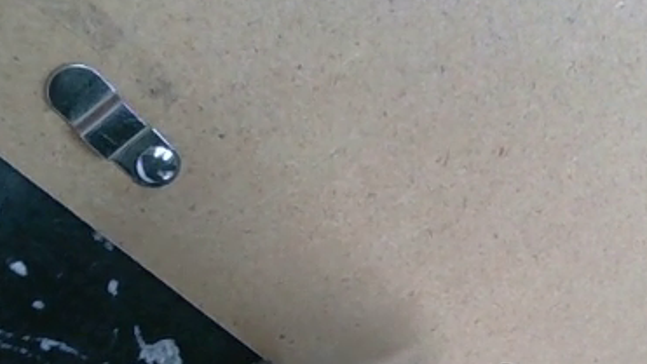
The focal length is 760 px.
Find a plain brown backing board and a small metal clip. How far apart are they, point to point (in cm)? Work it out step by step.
Plain brown backing board: pixel (637, 128), depth ~ 16.4 cm
Small metal clip: pixel (86, 101), depth ~ 10.4 cm
Offset in the image plane ~ 9.6 cm
Depth offset = 16.4 - 10.4 = 6.0 cm
Distance = sqrt(offset in the image plane**2 + depth offset**2) = sqrt(9.6**2 + 6.0**2) = 11.3 cm
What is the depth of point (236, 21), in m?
0.11
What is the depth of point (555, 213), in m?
0.17
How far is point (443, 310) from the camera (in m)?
0.16
